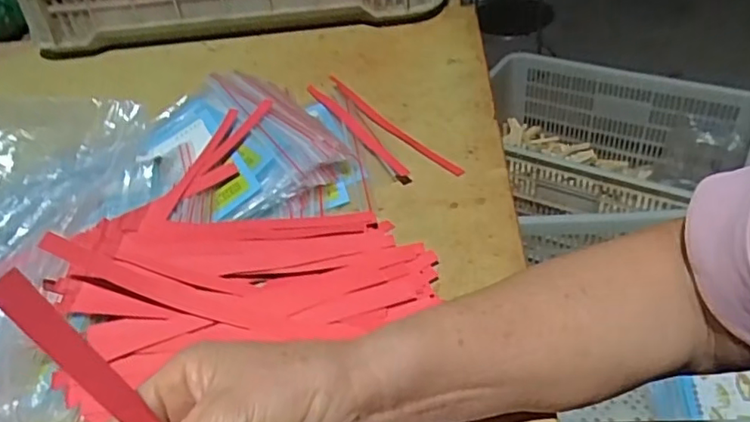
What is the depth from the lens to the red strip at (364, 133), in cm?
56.4
